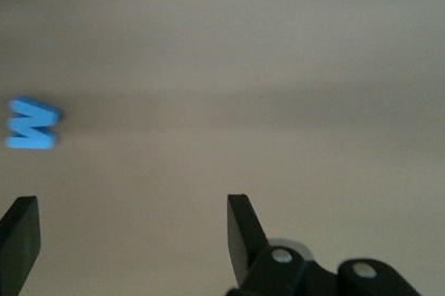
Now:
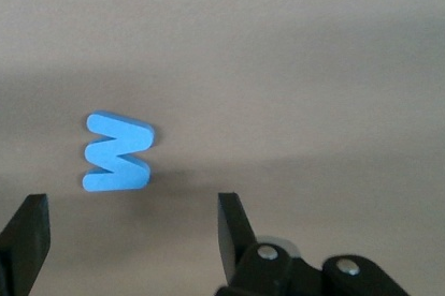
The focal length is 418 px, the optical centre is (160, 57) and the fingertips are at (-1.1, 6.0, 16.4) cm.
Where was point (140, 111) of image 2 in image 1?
[50, 98]
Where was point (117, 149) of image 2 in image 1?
[31, 123]
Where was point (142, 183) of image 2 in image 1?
[50, 146]
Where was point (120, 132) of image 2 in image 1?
[34, 113]
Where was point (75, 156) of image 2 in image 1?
out of view
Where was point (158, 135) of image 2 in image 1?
[64, 115]
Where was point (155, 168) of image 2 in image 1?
[61, 133]
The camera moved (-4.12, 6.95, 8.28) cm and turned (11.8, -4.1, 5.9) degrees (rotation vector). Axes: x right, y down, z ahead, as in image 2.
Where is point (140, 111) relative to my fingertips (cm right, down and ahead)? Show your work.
Match in image 1: (50, 98)
Lens distortion: small
Corrected for the turn = (50, 98) rotated by (-11.8, 4.1, -5.9) degrees = (87, 197)
Shift in y = 197 − 111 = 86 px
Pixels from centre = 197 − 57 = 140 px
Depth = (focal length × move down − pixels from centre × move ahead) ÷ shift = (418 × 6.95 − 140 × 8.28) ÷ 86 = (2905.1 − 1159.2) ÷ 86 = 1745.9 ÷ 86 = 20.3 cm
Right of the camera = (x − centre x) × depth ÷ focal length = (140 − 160) × 20.3 ÷ 418 = -1.0 cm
Down from the camera = (y − centre y) × depth ÷ focal length = (111 − 57) × 20.3 ÷ 418 = 2.6 cm
From the fingertips = (right, down, depth) − fingertips = (-1.0, 2.6, 20.3) − (-1.1, 6.0, 16.4) = (0.1, -3.4, 3.9) cm
Between the fingers? no
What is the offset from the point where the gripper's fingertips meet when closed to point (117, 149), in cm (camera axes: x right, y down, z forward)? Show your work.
Match in image 1: (31, 123)
Lens distortion: small
Corrected for the turn = (31, 123) rotated by (-11.8, 4.1, -5.9) degrees = (69, 225)
Shift in y = 225 − 149 = 76 px
Pixels from centre = 225 − 57 = 168 px
Depth = (focal length × move down − pixels from centre × move ahead) ÷ shift = (418 × 6.95 − 168 × 8.28) ÷ 76 = (2905.1 − 1391.04) ÷ 76 = 1514.06 ÷ 76 = 19.9 cm
Right of the camera = (x − centre x) × depth ÷ focal length = (117 − 160) × 19.9 ÷ 418 = -2.0 cm
Down from the camera = (y − centre y) × depth ÷ focal length = (149 − 57) × 19.9 ÷ 418 = 4.4 cm
From the fingertips = (right, down, depth) − fingertips = (-2.0, 4.4, 19.9) − (-1.1, 6.0, 16.4) = (-0.9, -1.6, 3.5) cm
Between the fingers? no
